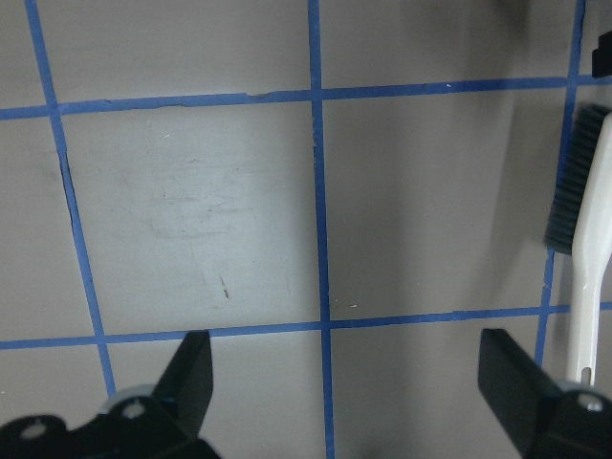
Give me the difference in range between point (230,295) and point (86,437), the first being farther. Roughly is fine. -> Approximately 37 centimeters.
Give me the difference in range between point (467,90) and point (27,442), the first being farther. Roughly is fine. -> Approximately 33 centimeters.
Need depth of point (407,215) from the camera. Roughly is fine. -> Roughly 45 centimeters from the viewpoint.
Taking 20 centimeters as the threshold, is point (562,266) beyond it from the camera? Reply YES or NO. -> YES.
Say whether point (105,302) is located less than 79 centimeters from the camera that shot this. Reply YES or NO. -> YES.
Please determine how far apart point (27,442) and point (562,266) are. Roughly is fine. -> It's about 50 centimeters.
